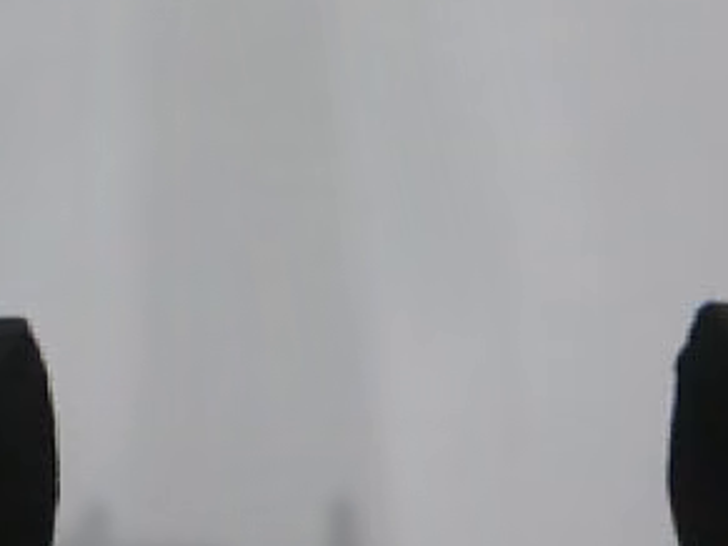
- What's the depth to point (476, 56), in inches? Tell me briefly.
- Looking through the camera, point (476, 56) is about 17.3in away.
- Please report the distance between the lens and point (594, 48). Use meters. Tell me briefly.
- Relative to the camera, point (594, 48) sits at a depth of 0.446m.
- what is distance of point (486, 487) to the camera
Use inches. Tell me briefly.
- Point (486, 487) lies at roughly 13.6in from the camera.
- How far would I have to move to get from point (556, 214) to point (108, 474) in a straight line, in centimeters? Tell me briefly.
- The Euclidean distance from point (556, 214) to point (108, 474) measures 16.2cm.
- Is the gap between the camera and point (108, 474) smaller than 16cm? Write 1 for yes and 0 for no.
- 0
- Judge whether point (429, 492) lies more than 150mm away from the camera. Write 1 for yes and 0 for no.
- 1
